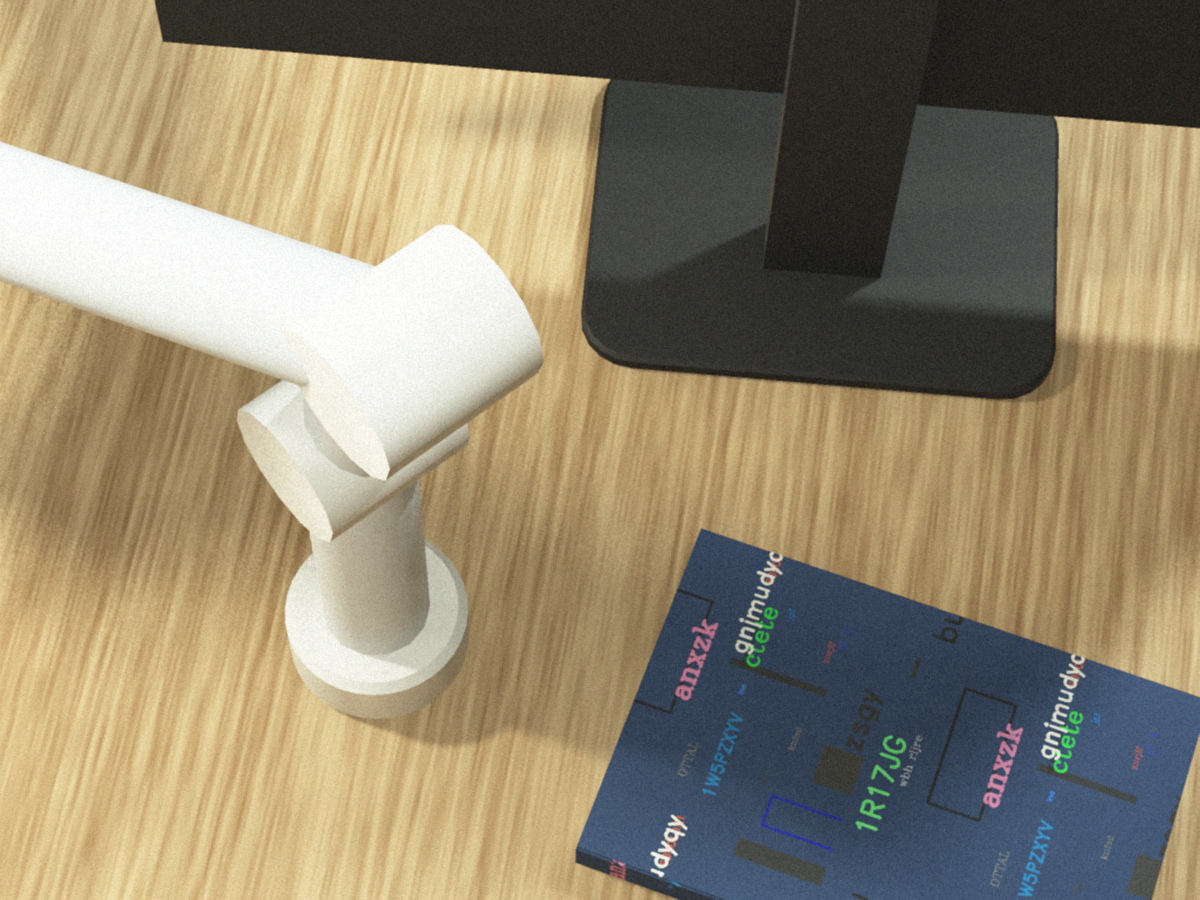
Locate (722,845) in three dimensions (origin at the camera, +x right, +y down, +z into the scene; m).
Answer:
(0.051, 0.165, 1.170)

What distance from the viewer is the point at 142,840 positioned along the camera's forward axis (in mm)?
1185

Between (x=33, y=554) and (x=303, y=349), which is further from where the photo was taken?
(x=33, y=554)

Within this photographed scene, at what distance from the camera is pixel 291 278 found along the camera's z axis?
0.92m

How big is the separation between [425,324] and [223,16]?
1.177 ft

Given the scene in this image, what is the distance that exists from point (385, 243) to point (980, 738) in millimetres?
367

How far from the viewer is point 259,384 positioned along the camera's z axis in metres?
1.29

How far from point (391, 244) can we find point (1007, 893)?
0.42m

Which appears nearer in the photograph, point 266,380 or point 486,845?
point 486,845

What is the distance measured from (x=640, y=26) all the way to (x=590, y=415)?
0.19 m

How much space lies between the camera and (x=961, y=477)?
127.1 cm

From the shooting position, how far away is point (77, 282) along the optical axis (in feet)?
3.11

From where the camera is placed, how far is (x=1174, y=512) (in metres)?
1.26

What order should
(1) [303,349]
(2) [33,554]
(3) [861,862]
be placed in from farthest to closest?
(2) [33,554] → (3) [861,862] → (1) [303,349]

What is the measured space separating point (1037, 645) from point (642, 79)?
0.30 meters

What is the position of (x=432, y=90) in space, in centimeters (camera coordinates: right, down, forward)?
(-8.1, -17.5, 136.3)

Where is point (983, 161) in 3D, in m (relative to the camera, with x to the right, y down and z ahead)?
(0.183, -0.138, 1.338)

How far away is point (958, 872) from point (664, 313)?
297 millimetres

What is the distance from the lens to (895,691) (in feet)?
3.95

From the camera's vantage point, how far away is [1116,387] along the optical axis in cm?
129.4

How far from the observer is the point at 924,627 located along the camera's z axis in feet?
3.99

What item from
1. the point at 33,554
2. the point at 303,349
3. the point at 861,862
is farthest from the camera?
the point at 33,554
